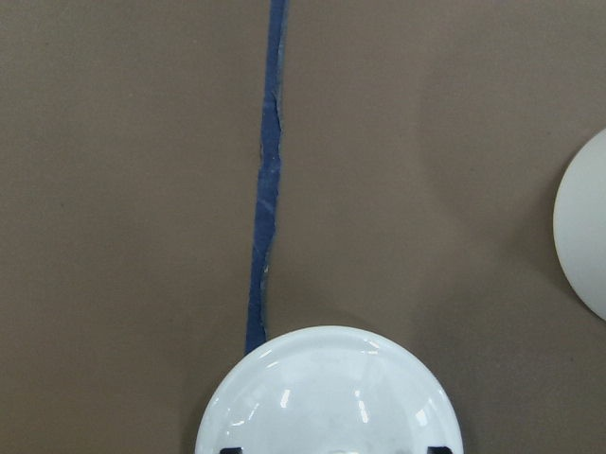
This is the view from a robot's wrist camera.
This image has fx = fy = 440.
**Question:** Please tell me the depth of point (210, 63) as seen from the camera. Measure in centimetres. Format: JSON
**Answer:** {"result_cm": 19.0}

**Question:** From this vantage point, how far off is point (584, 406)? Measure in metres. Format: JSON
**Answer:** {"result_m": 0.194}

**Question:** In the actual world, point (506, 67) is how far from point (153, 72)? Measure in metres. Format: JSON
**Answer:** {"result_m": 0.155}

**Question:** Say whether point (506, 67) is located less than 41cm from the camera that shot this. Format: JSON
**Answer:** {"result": true}

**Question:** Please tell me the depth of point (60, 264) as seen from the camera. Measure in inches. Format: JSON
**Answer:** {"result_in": 7.3}

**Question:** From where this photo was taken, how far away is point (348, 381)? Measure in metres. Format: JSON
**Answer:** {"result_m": 0.174}

